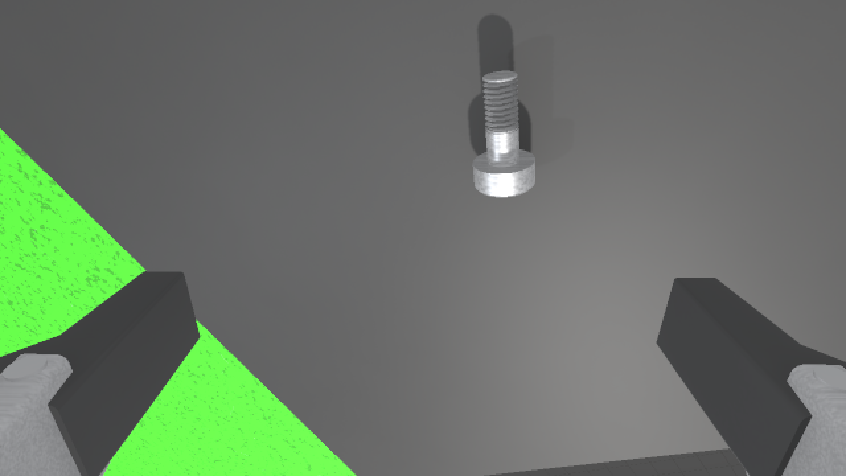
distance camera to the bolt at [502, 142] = 159 mm
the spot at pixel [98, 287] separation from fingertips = 298 mm
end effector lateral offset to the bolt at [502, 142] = 26 mm to the right
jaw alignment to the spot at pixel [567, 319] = 66 mm to the right / 77 mm down
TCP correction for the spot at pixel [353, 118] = 31 mm to the left / 15 mm up
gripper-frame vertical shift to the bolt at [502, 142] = 13 mm up
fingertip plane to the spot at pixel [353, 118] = 113 mm
